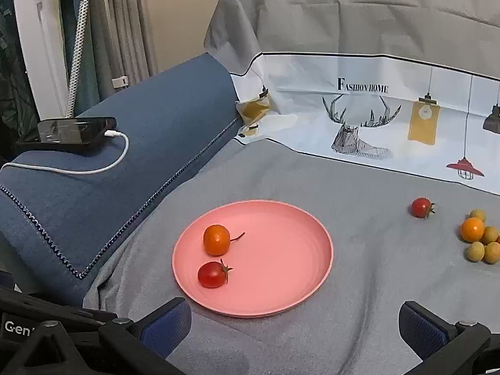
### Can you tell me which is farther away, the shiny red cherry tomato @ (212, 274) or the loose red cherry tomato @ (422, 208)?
loose red cherry tomato

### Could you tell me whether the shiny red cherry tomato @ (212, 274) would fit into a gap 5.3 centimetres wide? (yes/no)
yes

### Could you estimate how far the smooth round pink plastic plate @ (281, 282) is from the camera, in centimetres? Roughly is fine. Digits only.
39

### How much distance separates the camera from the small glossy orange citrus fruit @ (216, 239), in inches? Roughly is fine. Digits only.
16

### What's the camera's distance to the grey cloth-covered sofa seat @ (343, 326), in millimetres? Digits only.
345

